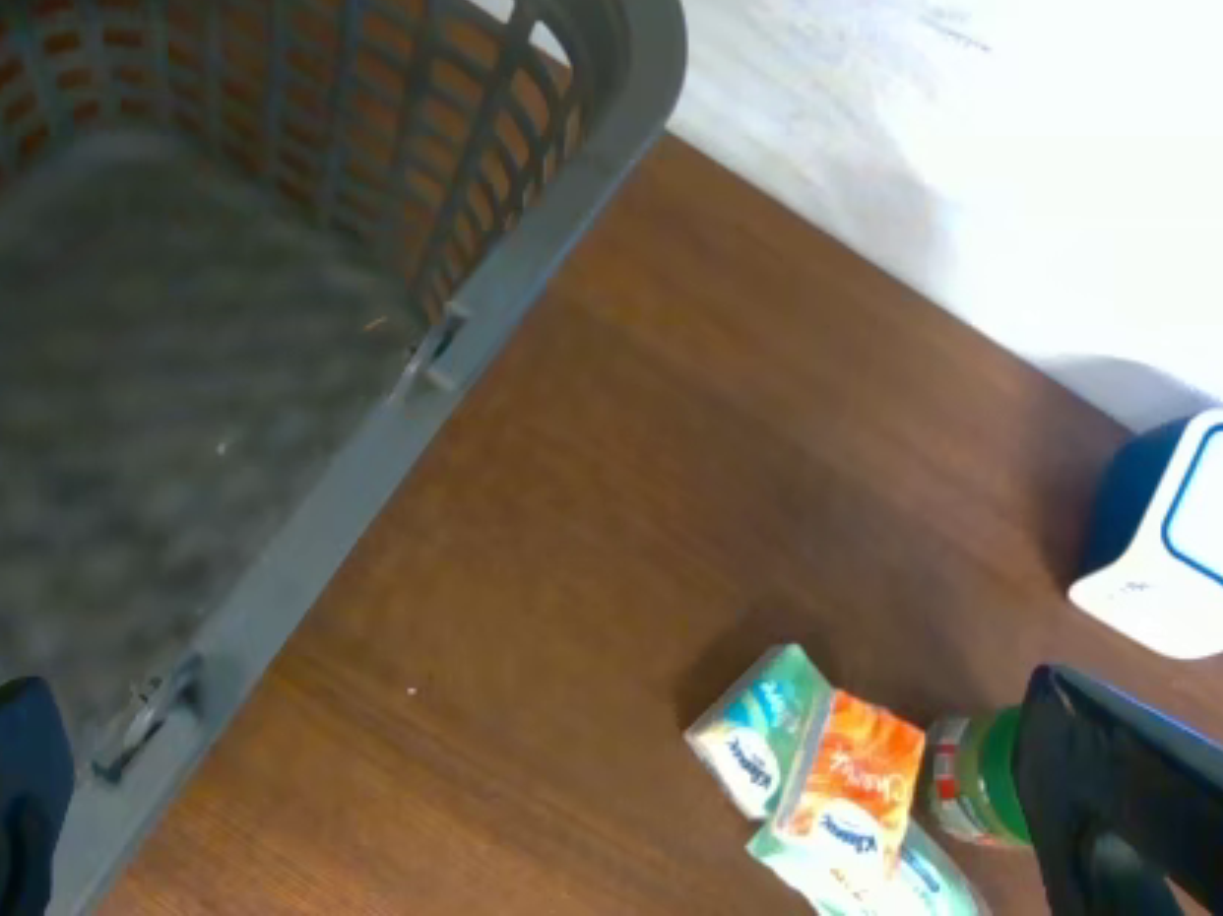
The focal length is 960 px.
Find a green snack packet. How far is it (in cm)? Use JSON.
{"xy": [745, 734], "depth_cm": 47.3}
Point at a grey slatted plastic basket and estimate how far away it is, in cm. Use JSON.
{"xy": [122, 146], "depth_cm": 50.3}
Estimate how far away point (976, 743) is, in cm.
46.5
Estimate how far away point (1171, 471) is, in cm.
54.3
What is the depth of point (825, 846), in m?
0.437
